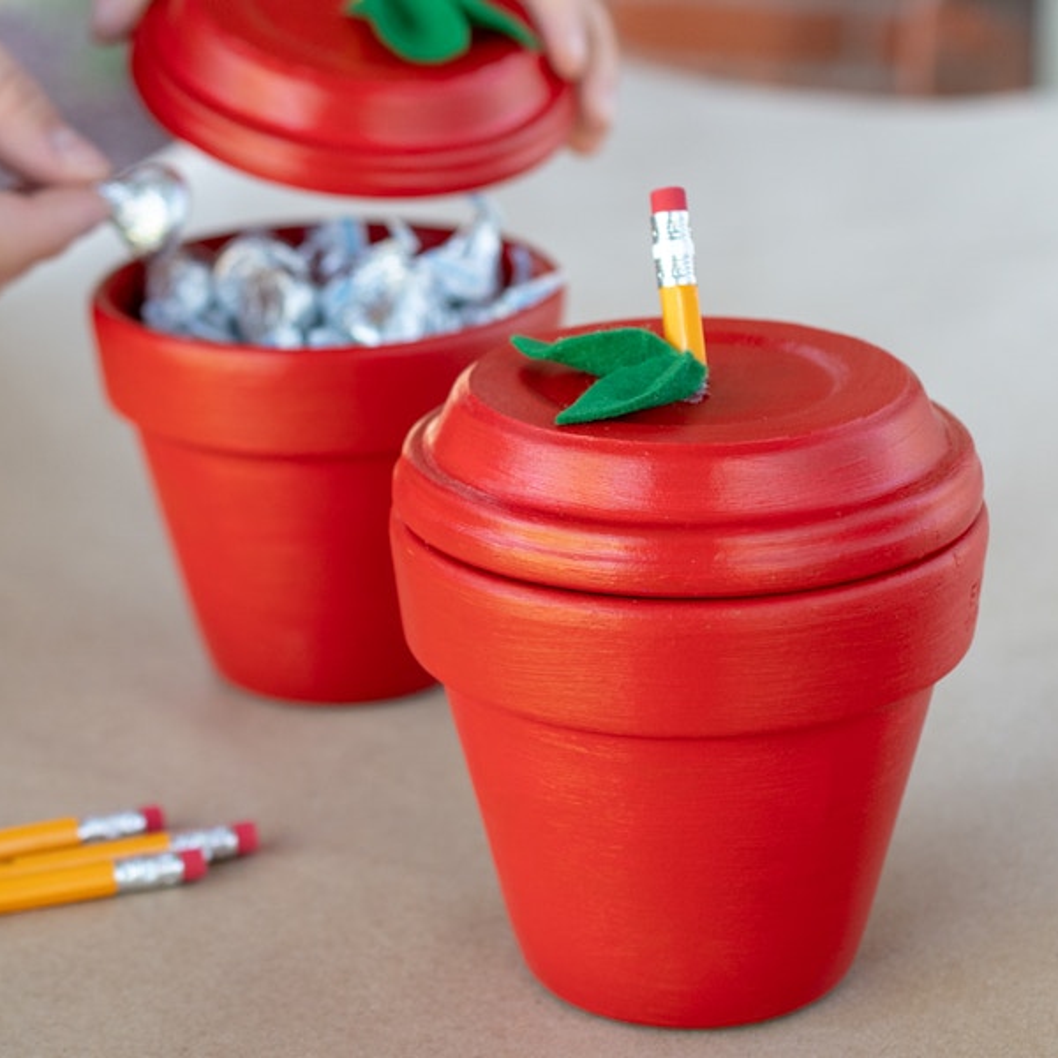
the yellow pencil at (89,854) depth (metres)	0.591
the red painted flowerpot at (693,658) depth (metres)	0.482
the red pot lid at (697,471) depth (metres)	0.481
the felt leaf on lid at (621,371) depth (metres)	0.505
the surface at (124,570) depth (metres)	0.774
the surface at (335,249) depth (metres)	0.719
